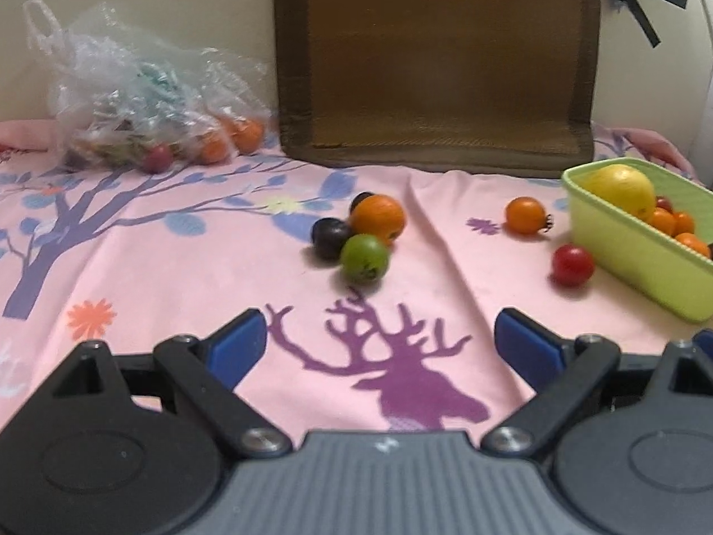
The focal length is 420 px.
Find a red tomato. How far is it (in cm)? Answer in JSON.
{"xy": [572, 265], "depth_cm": 24.7}
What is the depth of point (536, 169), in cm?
44.4
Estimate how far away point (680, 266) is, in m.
0.214
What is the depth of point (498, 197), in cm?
36.3
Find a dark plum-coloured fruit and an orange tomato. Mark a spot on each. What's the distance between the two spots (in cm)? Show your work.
Dark plum-coloured fruit: pixel (330, 236), depth: about 25.2 cm
Orange tomato: pixel (525, 214), depth: about 30.5 cm
Offset in the image plane: about 13.9 cm
Depth offset = 30.5 - 25.2 = 5.3 cm
Total distance = sqrt(offset in the image plane^2 + depth offset^2) = sqrt(13.9^2 + 5.3^2) = 14.9 cm
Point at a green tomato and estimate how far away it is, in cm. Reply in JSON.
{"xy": [365, 257], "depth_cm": 23.1}
